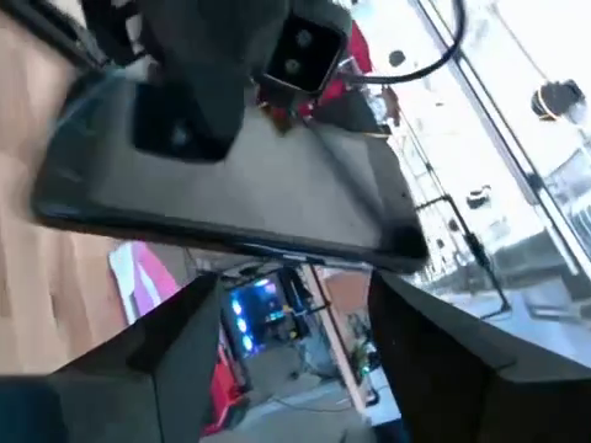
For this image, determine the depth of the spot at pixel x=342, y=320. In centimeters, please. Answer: 216.9
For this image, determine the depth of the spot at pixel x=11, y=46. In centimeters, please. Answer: 46.4
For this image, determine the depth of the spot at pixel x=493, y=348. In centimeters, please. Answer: 6.8
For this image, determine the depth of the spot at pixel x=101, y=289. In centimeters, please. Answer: 44.5
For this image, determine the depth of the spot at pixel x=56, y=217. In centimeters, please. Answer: 11.7
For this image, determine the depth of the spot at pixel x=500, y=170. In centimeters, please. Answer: 343.6
